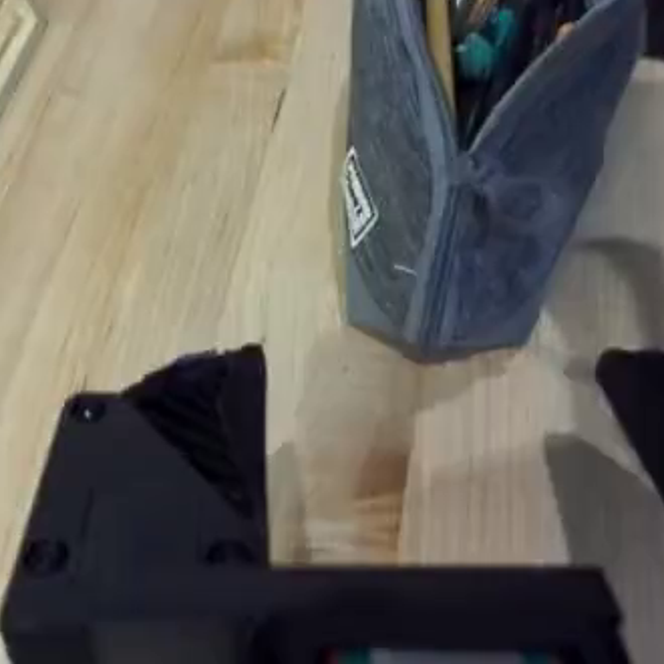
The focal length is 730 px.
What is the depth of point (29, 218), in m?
0.381
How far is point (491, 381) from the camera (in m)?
0.296
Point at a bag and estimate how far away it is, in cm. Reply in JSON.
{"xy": [459, 212], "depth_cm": 24.6}
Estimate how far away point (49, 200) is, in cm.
38.4
